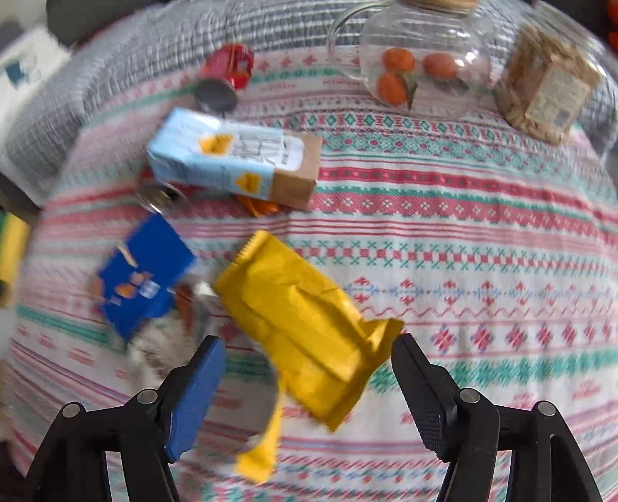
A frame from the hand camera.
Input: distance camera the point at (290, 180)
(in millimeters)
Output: Close to 177 millimeters.
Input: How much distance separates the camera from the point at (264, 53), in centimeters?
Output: Somewhere near 30.0 centimeters.
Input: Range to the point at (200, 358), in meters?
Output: Close to 0.091 meters.
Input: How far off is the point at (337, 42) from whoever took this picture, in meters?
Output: It's roughly 0.290 meters from the lens.
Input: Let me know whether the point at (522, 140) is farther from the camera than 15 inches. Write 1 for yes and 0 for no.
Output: 0
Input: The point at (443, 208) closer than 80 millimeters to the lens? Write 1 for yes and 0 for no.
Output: 0
